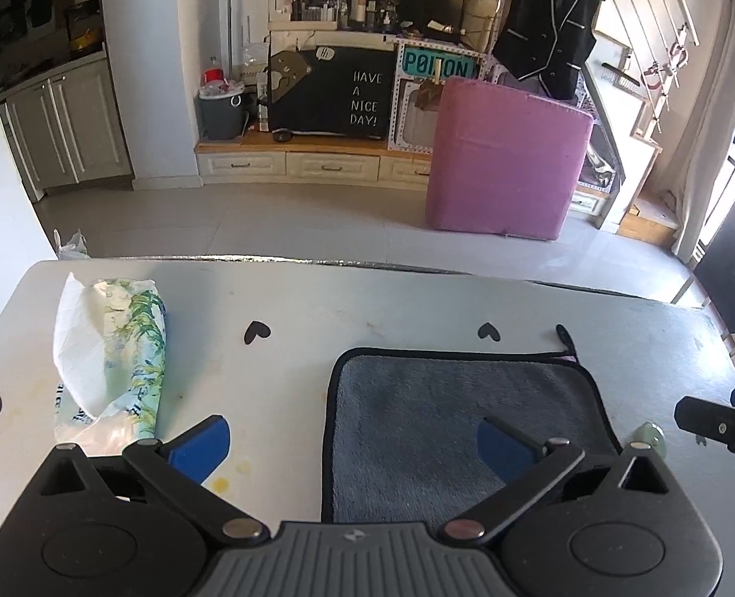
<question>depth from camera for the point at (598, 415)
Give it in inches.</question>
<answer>13.1 in</answer>
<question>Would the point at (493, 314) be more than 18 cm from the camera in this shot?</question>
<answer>yes</answer>
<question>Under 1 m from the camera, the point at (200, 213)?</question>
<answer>no</answer>
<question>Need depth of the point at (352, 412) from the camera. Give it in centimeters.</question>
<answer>31.7 cm</answer>
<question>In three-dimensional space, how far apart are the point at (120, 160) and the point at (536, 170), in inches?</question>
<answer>88.5 in</answer>
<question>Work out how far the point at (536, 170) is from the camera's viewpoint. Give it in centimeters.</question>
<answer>158.1 cm</answer>
